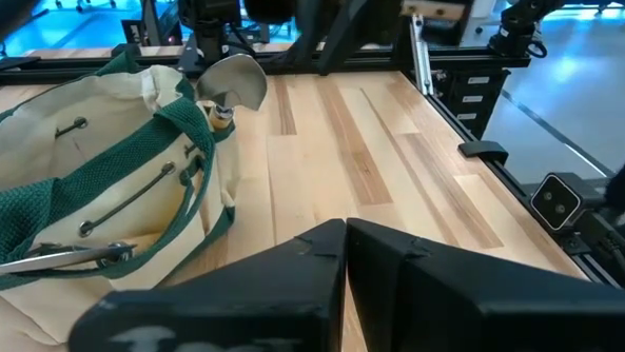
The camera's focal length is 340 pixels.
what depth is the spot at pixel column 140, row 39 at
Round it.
Looks like 225 centimeters.
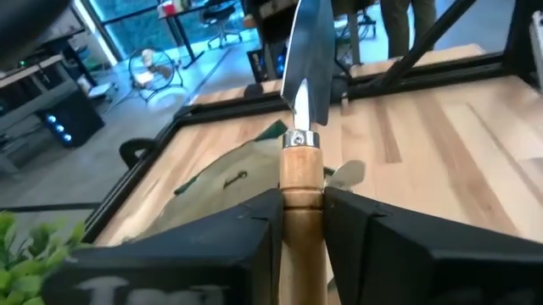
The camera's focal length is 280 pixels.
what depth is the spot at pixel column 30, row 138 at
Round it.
Looks like 331 centimeters.
